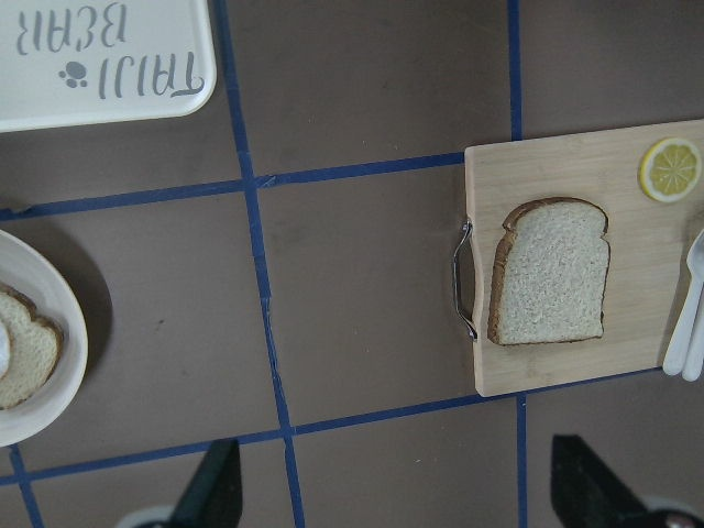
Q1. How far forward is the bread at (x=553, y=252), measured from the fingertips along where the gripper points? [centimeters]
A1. 29.7

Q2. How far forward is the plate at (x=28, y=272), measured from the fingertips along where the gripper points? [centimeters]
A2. 25.7

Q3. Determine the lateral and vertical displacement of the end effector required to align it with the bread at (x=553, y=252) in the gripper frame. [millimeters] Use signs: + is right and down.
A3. 164, -41

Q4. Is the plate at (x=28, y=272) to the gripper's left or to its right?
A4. left

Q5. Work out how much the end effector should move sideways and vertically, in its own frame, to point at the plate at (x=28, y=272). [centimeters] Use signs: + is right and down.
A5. -27.8, -2.8

